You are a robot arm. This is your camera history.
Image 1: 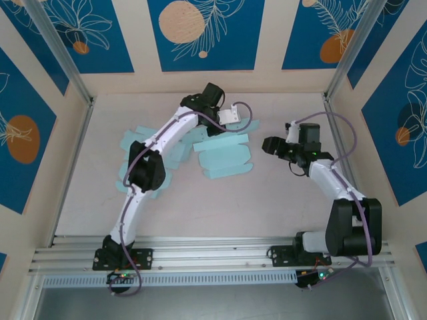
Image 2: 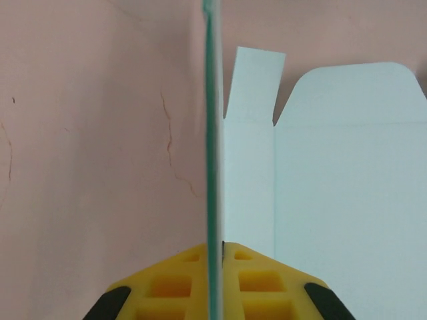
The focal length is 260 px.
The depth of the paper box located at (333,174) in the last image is 7.3 inches.
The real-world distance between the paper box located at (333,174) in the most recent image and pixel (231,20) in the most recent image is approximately 5.6 inches.
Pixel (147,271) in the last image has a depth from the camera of 2.8 inches.
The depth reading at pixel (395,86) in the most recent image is 7.0 inches.
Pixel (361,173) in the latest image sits 7.1 inches from the camera.
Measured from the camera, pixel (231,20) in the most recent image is 8.2 inches away.
